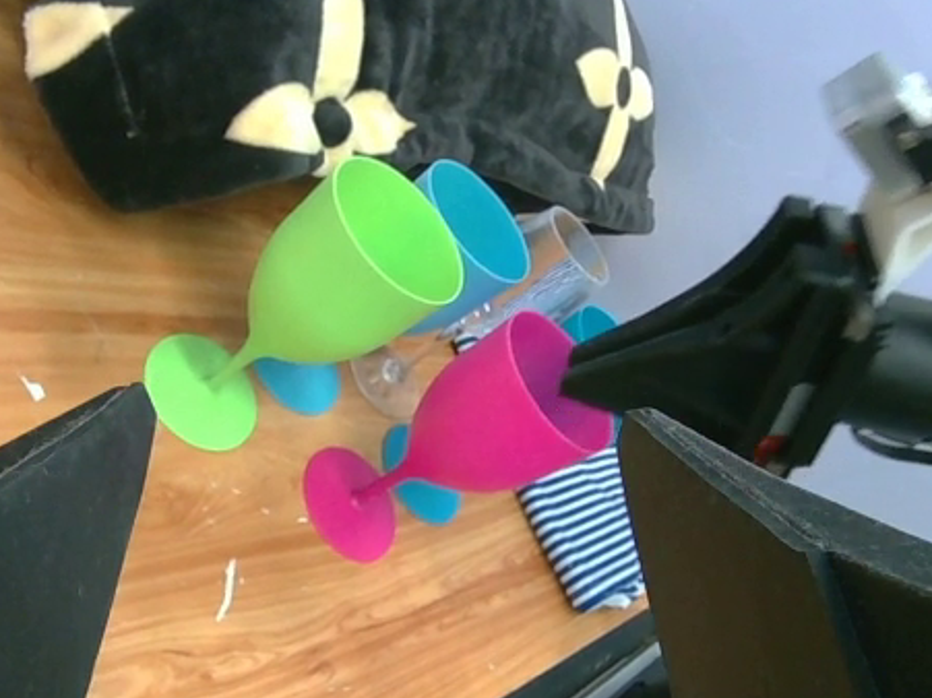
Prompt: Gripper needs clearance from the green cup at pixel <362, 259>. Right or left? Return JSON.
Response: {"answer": "right"}

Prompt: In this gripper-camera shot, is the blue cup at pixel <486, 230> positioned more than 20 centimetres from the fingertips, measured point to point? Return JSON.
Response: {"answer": true}

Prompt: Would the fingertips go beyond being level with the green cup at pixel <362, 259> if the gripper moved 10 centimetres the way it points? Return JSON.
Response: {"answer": false}

